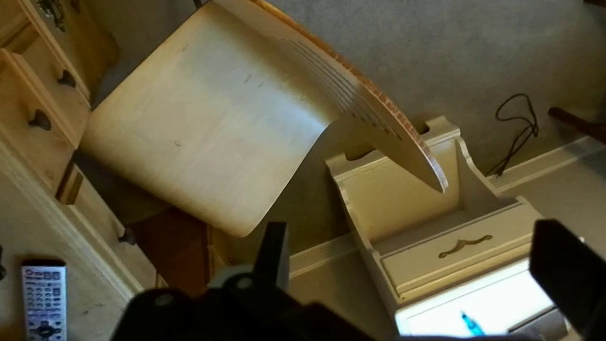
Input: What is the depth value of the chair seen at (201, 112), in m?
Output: I'd estimate 0.932 m.
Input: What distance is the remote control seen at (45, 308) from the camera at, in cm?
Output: 64.3 cm.
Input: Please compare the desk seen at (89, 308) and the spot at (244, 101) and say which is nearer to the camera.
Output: Pretty sure it's the desk seen at (89, 308).
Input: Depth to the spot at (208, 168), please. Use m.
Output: It's 1.002 m away.
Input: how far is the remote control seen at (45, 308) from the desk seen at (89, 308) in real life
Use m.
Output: ~0.063 m
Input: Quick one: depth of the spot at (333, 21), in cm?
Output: 129.5 cm from the camera.
